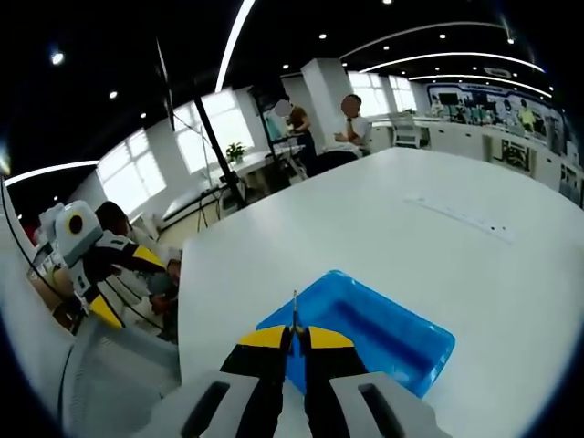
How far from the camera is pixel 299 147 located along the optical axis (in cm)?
210.2

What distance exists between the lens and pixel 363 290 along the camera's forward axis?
0.634 feet

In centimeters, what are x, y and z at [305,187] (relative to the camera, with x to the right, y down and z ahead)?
(3.8, -16.8, 69.7)

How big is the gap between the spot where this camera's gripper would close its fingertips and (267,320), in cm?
8.6

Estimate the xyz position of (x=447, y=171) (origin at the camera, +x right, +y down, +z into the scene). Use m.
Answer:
(0.535, -0.217, 0.492)

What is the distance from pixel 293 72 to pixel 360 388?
16.577 ft

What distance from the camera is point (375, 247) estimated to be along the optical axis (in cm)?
31.8

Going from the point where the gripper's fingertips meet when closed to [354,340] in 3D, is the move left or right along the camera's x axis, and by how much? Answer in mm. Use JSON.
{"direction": "right", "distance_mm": 65}

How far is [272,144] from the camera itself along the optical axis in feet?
5.737

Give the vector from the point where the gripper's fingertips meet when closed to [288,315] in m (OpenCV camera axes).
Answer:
(-0.011, 0.032, 0.081)

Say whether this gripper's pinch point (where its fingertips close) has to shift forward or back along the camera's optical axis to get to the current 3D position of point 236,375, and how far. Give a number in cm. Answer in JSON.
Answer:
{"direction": "back", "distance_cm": 7.4}

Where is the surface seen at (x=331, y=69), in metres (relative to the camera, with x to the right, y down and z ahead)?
(0.715, -3.174, 2.692)

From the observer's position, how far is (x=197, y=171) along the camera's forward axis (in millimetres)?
3594

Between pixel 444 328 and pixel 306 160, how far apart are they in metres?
2.376

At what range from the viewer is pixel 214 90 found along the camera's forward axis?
3051mm

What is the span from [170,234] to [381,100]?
20.876ft

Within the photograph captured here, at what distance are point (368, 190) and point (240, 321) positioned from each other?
472 mm

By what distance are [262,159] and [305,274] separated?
2.030m

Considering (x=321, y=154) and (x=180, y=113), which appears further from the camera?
(x=180, y=113)

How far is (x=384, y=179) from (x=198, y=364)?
67.2 cm

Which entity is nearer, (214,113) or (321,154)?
(321,154)

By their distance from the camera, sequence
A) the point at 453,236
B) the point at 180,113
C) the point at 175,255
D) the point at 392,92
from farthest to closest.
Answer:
the point at 392,92, the point at 180,113, the point at 175,255, the point at 453,236

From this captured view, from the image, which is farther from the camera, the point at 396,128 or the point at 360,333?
the point at 396,128

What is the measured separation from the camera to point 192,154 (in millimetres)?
3424

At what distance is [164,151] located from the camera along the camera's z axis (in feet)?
10.194

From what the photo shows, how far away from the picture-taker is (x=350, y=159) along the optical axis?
190.6cm

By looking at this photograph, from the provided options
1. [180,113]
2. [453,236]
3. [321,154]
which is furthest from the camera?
[180,113]
